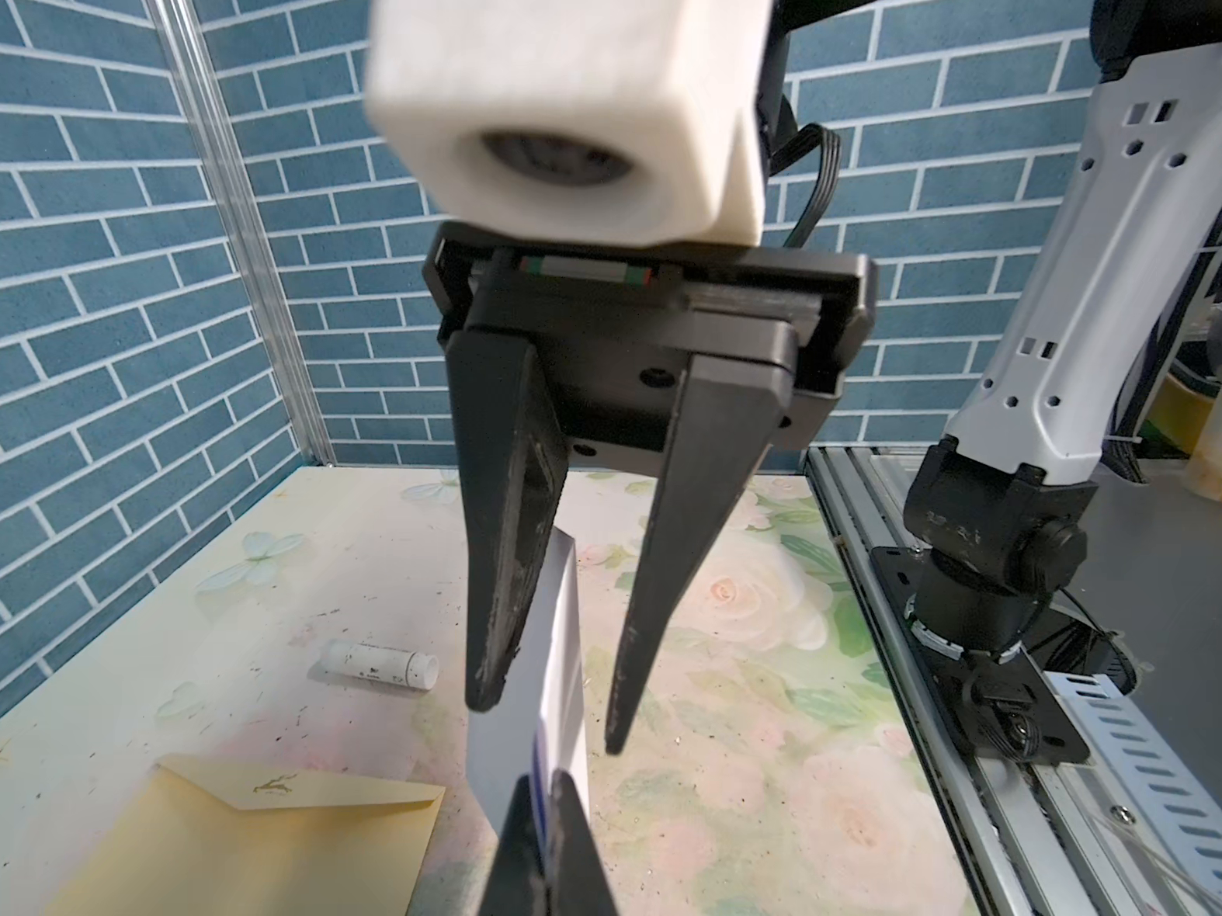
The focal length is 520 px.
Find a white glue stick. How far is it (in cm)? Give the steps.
Pixel: (407, 668)
Edge pixels: (323, 655), (438, 674)
Apparent span = sqrt((438 - 323)^2 + (674 - 655)^2) = 117 px
True span: about 10.1 cm
Depth = focal length * true span / apparent span = 520 * 10.1 / 117 = 44.9 cm
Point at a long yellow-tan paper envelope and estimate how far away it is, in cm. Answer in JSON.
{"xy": [247, 840], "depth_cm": 33.8}
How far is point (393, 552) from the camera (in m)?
0.585
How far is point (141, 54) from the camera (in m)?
0.567
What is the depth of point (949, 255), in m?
0.547
